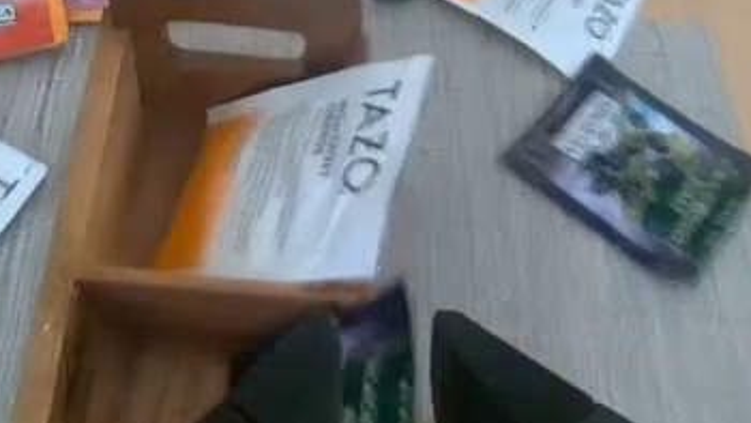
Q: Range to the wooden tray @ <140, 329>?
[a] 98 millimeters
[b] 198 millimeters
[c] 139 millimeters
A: [b] 198 millimeters
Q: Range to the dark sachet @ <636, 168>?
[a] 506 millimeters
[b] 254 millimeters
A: [b] 254 millimeters
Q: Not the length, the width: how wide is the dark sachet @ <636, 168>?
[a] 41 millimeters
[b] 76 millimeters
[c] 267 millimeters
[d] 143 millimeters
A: [b] 76 millimeters
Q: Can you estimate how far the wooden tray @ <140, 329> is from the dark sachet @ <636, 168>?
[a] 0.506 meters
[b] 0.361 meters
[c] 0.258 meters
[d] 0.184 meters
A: [d] 0.184 meters
